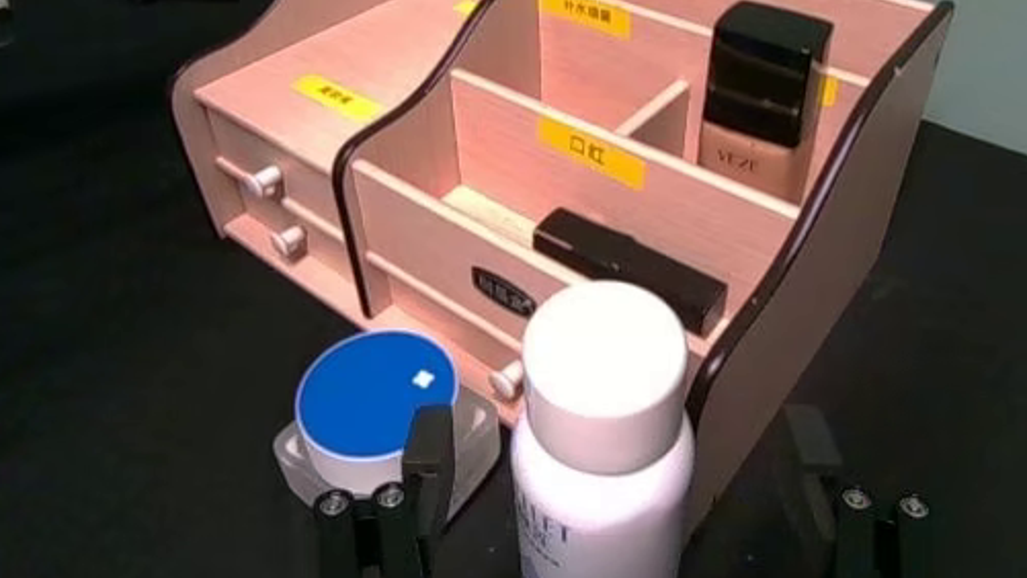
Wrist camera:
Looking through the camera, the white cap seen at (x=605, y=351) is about 16.8cm away.
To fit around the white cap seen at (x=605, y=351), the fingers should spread 3.2cm.
